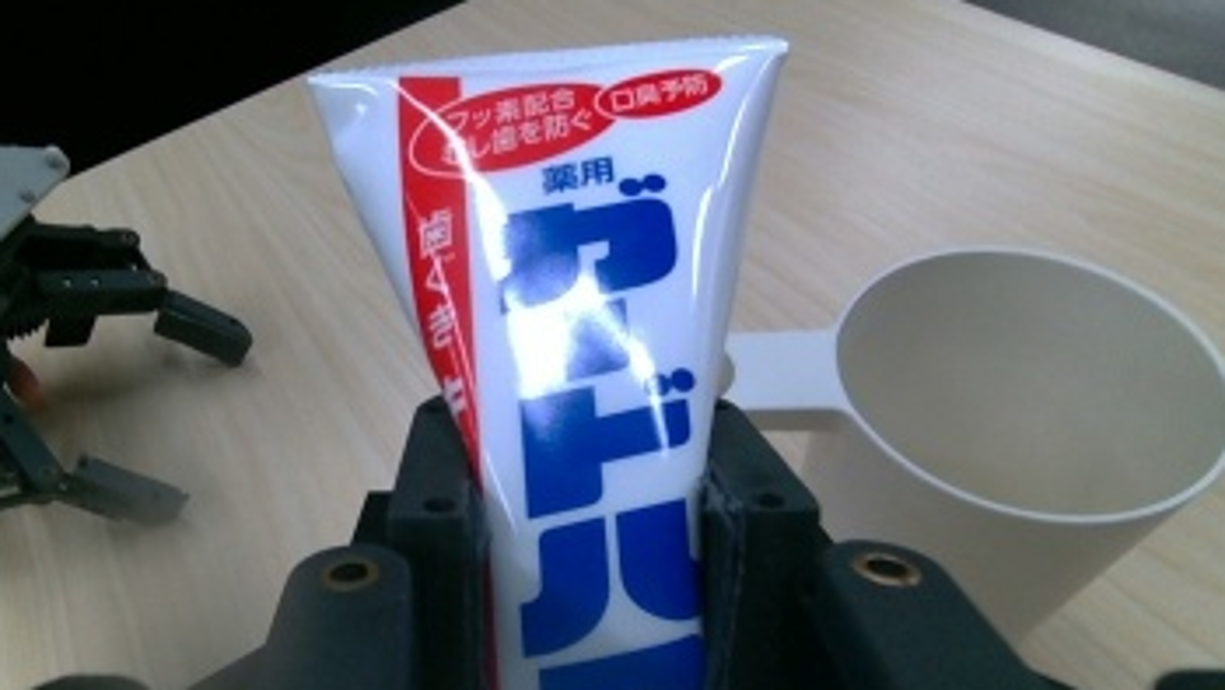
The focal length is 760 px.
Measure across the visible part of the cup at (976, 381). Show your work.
True span ≈ 7.5 cm
Edges: (890, 275), (1119, 558)
Apparent span = √((1119 - 890)² + (558 - 275)²) = 364 px
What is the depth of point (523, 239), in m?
0.084
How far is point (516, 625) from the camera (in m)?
0.086
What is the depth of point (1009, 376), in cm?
19.7
